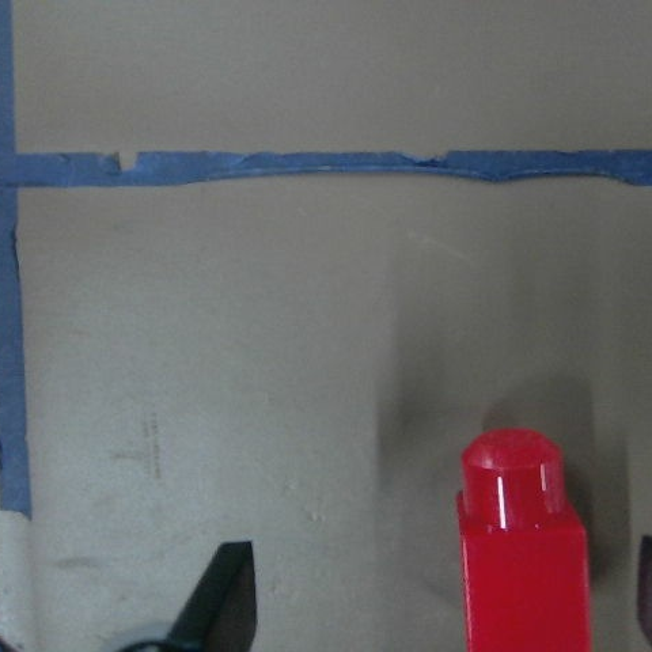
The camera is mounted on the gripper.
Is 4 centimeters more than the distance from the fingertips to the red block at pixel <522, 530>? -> yes
